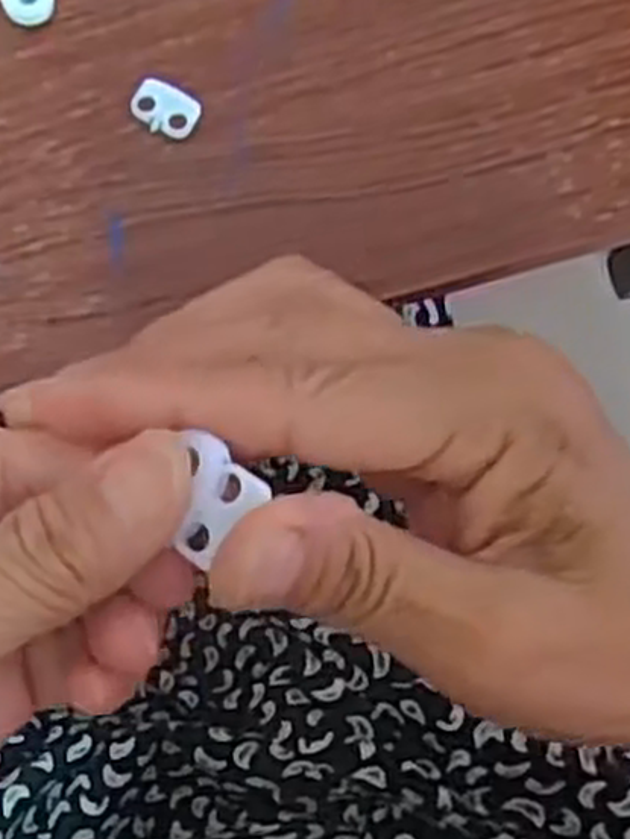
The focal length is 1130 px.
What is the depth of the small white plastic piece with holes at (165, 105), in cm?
32.1
